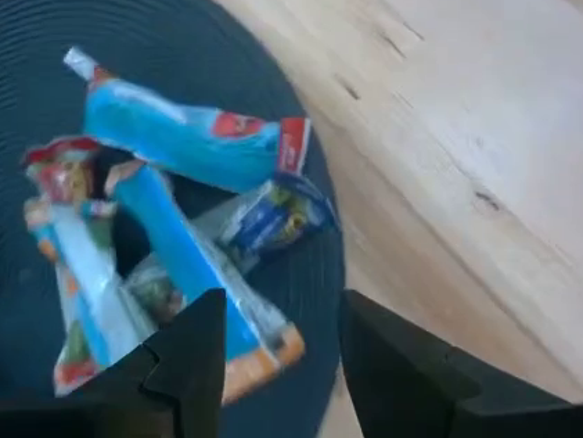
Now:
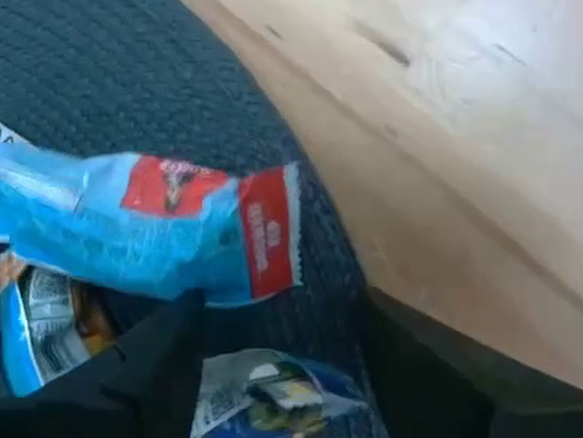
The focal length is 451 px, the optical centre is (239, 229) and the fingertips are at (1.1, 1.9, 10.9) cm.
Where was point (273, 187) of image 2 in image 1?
[297, 129]
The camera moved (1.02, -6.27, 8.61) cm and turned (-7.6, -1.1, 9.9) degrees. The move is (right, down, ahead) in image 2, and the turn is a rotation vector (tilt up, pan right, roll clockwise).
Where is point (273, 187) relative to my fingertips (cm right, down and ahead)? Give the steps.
Same point in image 1: (297, 129)
Lens distortion: small
Without the rotation = (297, 129) rotated by (7.6, 1.1, -9.9) degrees = (284, 54)
Parallax in y = 54 - 187 = -133 px
Pixels from centre = 54 - 229 = -175 px
Depth = (focal length * move down - pixels from centre * move ahead) / parallax = (451 * (-6.27) - (-175) * 8.61) / (-133) = (-2827.77 - (-1506.75)) / (-133) = -1321.02 / (-133) = 9.9 cm
Right of the camera = (x - centre x) * depth / focal length = (273 - 239) * 9.9 / 451 = 0.7 cm
Down from the camera = (y - centre y) * depth / focal length = (187 - 229) * 9.9 / 451 = -0.9 cm
Offset = (right, down, depth) - fingertips = (0.7, -0.9, 9.9) - (1.1, 1.9, 10.9) = (-0.4, -2.8, -1.0) cm
Would the fingertips close on that exact spot? no
